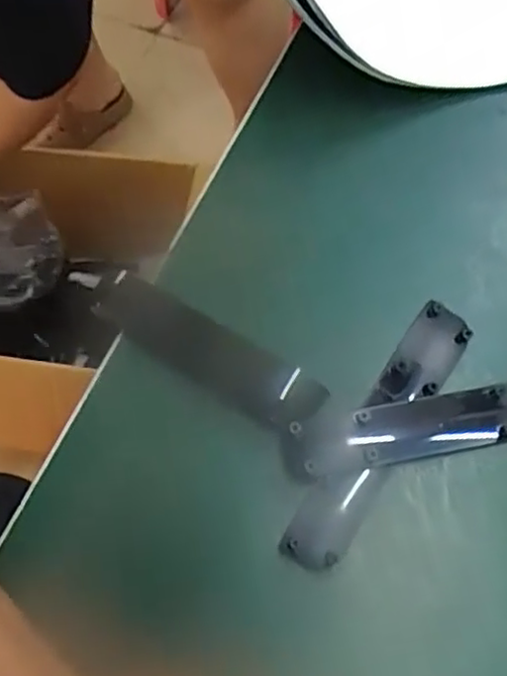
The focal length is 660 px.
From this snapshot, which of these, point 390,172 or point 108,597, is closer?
point 108,597

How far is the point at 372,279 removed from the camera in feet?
1.174

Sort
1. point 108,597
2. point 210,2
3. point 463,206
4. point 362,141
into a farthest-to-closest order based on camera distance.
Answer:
point 210,2 > point 463,206 > point 362,141 > point 108,597

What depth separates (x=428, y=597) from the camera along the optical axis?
0.219m

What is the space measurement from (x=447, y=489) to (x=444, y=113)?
156 mm

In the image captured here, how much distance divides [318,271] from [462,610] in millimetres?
188

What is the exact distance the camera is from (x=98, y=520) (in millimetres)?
237

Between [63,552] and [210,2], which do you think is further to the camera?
[210,2]

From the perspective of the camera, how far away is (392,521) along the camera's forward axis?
8.89 inches

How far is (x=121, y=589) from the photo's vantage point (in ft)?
0.741

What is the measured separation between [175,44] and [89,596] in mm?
1317

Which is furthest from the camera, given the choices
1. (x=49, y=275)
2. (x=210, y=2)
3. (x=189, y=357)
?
(x=49, y=275)

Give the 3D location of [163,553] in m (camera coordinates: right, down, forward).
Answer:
(-0.033, 0.079, 0.232)

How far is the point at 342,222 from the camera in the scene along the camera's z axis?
1.086ft

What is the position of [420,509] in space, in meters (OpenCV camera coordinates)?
(0.058, 0.060, 0.227)

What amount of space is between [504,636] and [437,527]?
0.134 ft

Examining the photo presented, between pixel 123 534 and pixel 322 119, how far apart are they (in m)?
0.186

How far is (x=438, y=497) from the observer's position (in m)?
0.228

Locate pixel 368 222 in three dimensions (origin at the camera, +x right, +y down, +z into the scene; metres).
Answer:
(0.056, -0.055, 0.333)

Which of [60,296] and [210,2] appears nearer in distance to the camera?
[210,2]

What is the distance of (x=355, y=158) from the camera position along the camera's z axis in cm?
30.2

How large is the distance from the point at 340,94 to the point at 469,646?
214 mm

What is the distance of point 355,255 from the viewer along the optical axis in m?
0.347
